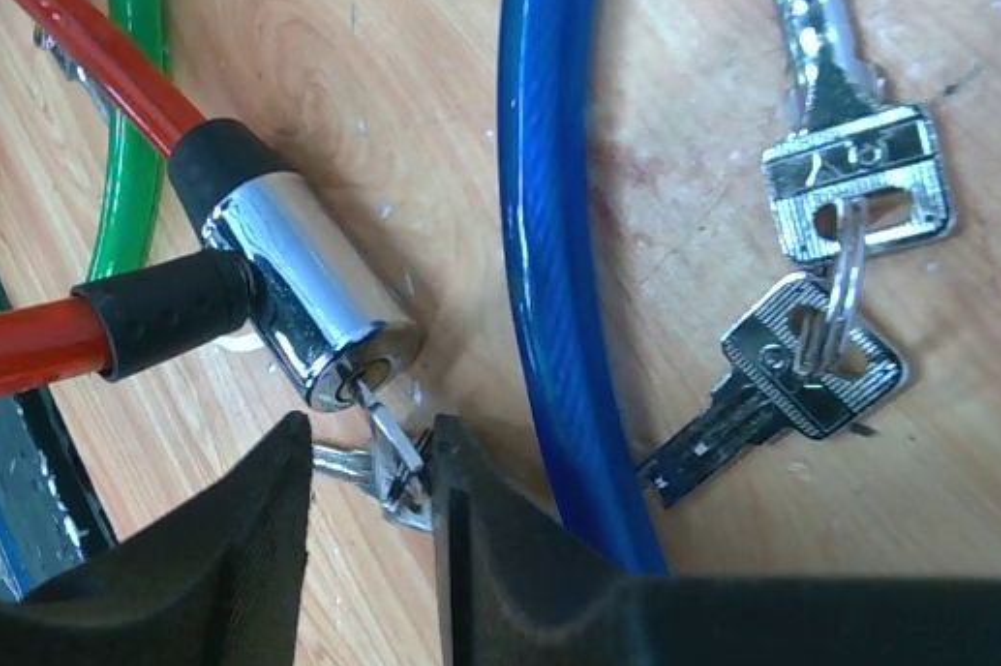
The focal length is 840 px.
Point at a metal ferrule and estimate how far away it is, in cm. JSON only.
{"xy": [333, 324], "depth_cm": 13.8}
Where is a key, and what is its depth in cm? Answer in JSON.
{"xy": [858, 150], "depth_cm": 9.5}
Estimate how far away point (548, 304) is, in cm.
12.1
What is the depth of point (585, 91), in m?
0.122
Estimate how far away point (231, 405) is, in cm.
20.5
